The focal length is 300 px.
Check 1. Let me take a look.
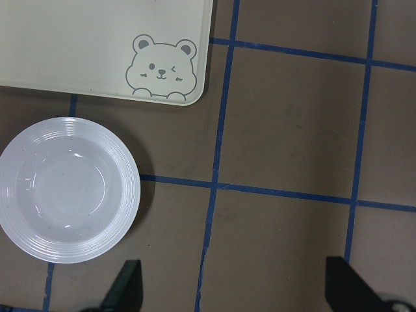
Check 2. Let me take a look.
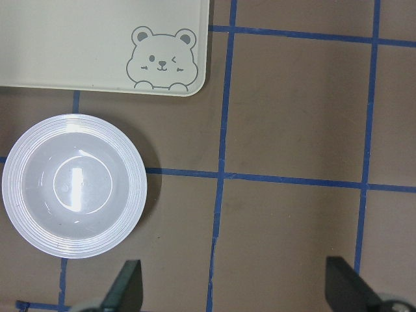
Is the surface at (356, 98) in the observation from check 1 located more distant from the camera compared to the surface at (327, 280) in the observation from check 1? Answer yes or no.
Yes
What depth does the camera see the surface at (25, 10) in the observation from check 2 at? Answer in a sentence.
The surface at (25, 10) in the observation from check 2 appears at a camera distance of 48.8 centimeters.
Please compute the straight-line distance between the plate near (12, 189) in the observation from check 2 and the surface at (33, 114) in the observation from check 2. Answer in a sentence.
Measured point to point, the plate near (12, 189) in the observation from check 2 and the surface at (33, 114) in the observation from check 2 are 12.4 centimeters apart.
